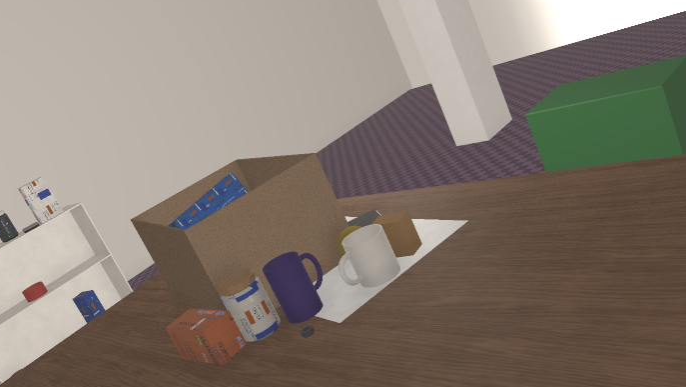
Input: How far from the camera would you say the mug at (x=295, y=285) is? Measure in cm.
Output: 108.9
Input: Next, the distance between the mug at (x=295, y=285) and the box at (x=207, y=336). Measure in cm.
Output: 17.0
Input: Need to know if point (x=293, y=224) is further from the camera than the box at (x=207, y=336). Yes or no?
Output: yes
